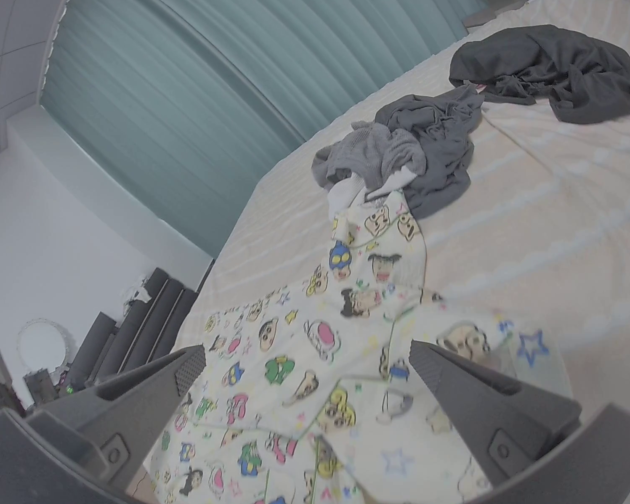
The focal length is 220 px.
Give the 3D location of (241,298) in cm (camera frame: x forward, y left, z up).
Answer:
(49.3, 17.3, -11.2)

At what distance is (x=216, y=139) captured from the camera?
138.7 cm

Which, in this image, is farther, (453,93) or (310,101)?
(310,101)

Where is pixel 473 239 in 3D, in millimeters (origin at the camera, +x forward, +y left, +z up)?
(212, -175, 12)

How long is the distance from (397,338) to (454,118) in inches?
13.45

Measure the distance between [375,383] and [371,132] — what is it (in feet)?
1.120

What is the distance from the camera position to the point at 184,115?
1240 mm

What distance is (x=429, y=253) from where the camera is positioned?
0.240m

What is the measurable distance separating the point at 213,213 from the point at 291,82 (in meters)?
1.335

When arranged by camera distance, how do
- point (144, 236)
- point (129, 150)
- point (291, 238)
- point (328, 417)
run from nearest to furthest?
point (328, 417) → point (291, 238) → point (129, 150) → point (144, 236)

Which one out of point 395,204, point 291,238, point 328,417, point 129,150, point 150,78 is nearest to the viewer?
point 328,417

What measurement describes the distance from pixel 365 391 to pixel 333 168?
342mm

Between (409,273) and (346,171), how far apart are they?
211mm

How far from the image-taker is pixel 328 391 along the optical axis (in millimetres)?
214

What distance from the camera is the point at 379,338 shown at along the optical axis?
214 millimetres

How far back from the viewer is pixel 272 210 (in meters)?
0.751

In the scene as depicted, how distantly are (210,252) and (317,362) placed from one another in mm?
2324

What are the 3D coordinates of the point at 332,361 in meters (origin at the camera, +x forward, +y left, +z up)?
(0.237, -0.021, -0.126)

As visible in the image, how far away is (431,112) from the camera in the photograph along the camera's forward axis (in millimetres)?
276

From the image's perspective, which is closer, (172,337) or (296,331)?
(296,331)

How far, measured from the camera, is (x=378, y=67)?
1.001 m

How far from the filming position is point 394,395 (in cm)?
16.7

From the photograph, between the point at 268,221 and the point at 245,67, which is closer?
the point at 268,221
